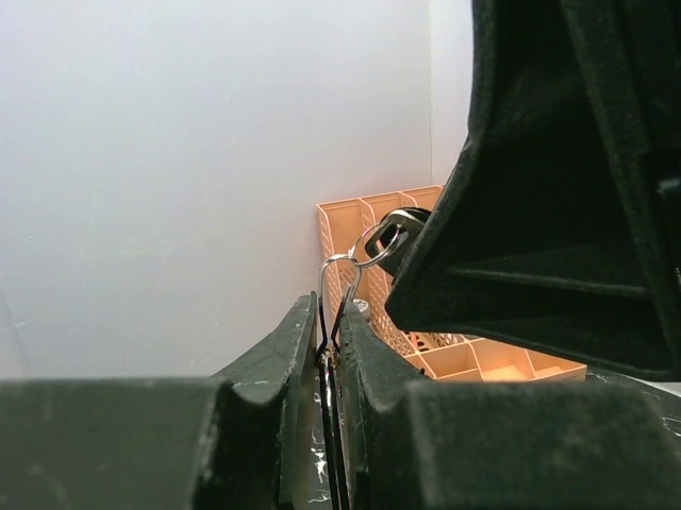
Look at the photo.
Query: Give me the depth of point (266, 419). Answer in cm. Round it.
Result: 5 centimeters
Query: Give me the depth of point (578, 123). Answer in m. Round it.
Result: 0.07 meters
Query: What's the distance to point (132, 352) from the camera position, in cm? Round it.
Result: 62 centimeters
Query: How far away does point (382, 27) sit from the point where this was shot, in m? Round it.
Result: 0.76 meters
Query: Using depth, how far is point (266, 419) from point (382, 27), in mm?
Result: 841 millimeters
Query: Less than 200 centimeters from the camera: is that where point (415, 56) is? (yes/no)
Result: yes
